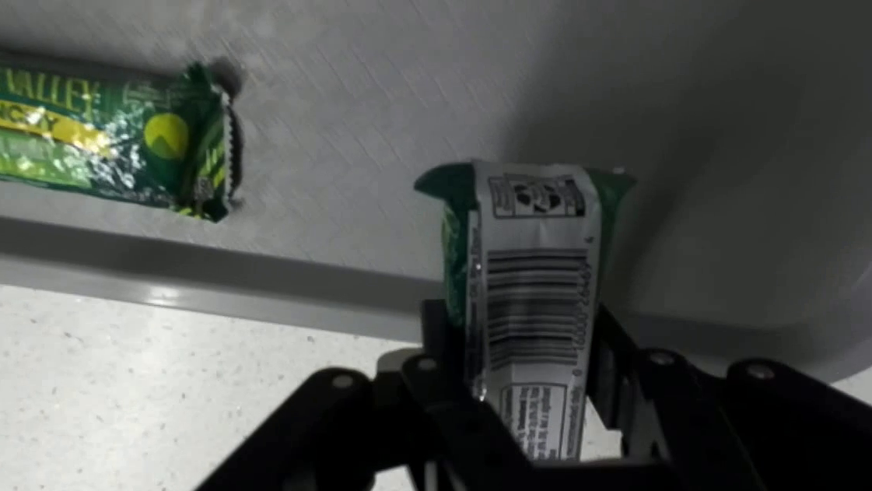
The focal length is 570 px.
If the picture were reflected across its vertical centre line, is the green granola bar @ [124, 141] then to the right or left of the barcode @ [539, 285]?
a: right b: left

a

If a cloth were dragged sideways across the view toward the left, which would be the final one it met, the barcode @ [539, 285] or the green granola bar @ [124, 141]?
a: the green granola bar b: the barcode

a

